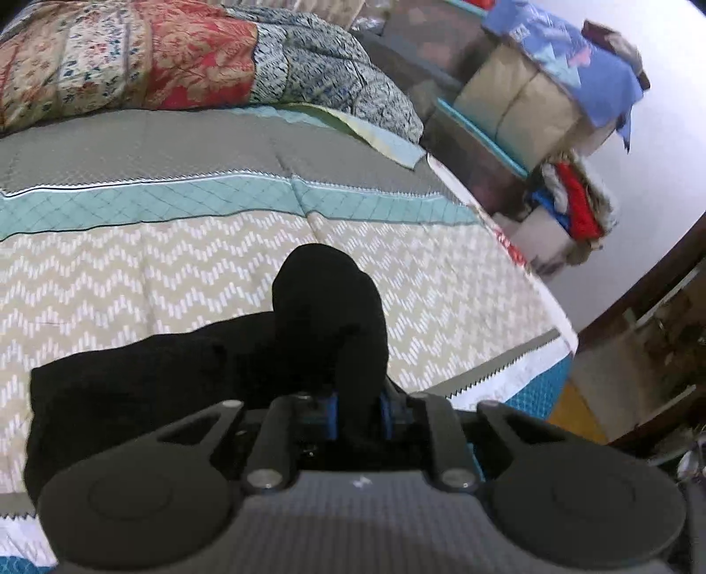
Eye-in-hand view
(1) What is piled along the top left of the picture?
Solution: patterned, floral fabric bedding
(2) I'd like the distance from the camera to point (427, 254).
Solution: Approximately 49.1 cm.
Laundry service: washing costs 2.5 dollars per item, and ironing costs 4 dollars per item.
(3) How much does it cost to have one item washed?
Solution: 2.5 dollars
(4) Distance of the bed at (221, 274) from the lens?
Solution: Approximately 30.4 cm.
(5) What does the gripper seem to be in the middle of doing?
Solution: handling a black cloth or garment
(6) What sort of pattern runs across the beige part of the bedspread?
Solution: white zigzags
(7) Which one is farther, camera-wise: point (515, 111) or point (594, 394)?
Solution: Point (594, 394).
